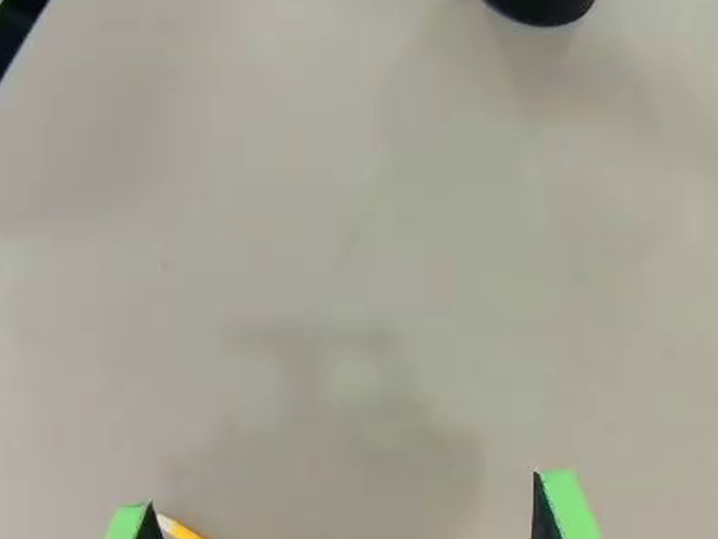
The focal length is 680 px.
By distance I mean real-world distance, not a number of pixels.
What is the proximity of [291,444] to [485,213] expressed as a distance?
161 mm

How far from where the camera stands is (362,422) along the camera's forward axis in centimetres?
34.5

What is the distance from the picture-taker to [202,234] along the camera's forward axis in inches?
14.31

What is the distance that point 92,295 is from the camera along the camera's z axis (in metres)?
0.359

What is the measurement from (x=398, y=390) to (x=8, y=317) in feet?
0.752

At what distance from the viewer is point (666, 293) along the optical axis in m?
0.352

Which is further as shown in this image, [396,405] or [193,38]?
[193,38]

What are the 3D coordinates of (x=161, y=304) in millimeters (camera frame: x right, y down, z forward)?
(-108, 19, 358)

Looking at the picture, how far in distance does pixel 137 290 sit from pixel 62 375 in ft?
0.217

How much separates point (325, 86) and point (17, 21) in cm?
38.6

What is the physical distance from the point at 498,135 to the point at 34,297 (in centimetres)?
28.1

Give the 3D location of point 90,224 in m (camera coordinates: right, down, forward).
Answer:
(-0.153, -0.027, 0.366)

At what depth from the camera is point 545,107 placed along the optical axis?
0.371 m

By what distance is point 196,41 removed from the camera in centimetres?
38.3

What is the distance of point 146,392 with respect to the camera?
0.350 meters

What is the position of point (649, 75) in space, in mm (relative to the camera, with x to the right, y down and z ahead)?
(176, -120, 374)

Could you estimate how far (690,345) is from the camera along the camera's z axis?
34.7 cm

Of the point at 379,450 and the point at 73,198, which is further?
the point at 73,198

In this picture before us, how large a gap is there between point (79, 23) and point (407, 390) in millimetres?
304

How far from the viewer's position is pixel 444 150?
368mm

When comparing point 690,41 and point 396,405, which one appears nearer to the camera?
point 396,405
